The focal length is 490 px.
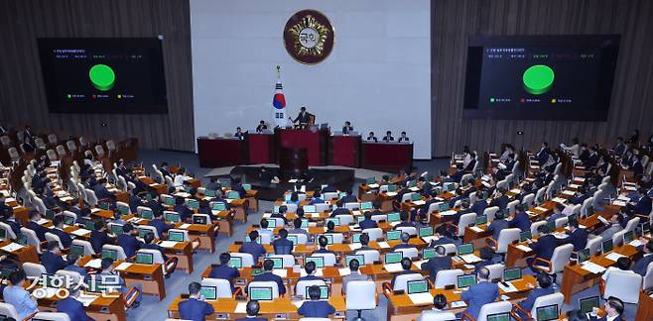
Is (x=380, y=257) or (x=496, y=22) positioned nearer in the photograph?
(x=380, y=257)

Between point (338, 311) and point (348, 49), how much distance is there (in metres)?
15.9

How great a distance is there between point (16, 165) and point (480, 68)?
19964mm

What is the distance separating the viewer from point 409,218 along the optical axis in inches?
608

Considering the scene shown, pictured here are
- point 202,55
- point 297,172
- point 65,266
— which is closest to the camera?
point 65,266

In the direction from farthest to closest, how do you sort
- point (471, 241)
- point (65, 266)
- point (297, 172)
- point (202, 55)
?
point (202, 55)
point (297, 172)
point (471, 241)
point (65, 266)

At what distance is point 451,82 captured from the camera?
76.2 ft

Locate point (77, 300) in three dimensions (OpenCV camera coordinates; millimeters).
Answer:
(-4417, 2495, 8648)

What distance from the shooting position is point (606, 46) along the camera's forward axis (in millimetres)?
21266

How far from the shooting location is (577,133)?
76.7 ft

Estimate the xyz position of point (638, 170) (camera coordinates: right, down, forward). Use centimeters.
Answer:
(1103, 37, 1720)

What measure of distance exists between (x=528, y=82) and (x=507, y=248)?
41.6ft

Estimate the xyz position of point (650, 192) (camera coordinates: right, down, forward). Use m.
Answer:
(9.85, 0.98, 14.80)

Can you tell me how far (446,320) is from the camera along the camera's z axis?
775 centimetres

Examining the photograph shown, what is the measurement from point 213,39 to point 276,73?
3.43 metres

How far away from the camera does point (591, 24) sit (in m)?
21.8

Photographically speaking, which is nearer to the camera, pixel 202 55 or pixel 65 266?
pixel 65 266

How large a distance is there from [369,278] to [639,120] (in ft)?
58.7

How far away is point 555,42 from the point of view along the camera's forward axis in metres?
21.6

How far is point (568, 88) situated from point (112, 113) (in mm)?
22301

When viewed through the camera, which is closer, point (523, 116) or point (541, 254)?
point (541, 254)

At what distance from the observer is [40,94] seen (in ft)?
85.9

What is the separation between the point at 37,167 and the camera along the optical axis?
1842 centimetres
